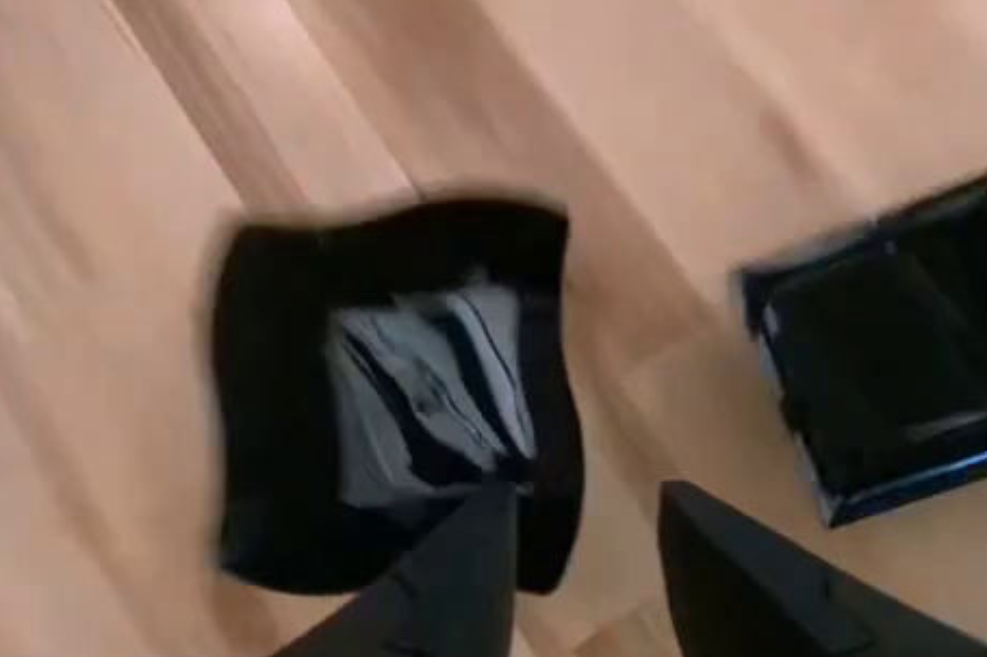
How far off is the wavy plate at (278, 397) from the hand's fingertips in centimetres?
9.2 cm
